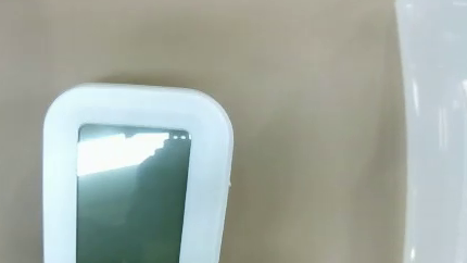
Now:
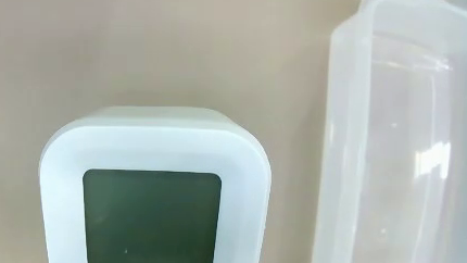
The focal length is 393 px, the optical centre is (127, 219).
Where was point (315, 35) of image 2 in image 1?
[370, 1]
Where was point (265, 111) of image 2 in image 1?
[301, 164]
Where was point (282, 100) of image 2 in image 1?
[331, 137]
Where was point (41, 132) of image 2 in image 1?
out of view
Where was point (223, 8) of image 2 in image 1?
out of view
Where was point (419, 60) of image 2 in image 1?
out of view
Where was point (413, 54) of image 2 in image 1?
out of view
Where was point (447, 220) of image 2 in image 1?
out of view
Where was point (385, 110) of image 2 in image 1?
out of view
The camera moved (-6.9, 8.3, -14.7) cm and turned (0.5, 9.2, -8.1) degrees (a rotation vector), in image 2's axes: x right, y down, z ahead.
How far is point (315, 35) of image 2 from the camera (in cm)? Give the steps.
Same point in image 1: (370, 1)
Lens distortion: too large to triangulate
Depth ≈ 31.0 cm
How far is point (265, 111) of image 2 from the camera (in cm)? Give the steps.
Same point in image 1: (301, 164)
Lens distortion: too large to triangulate
Depth ≈ 33.3 cm
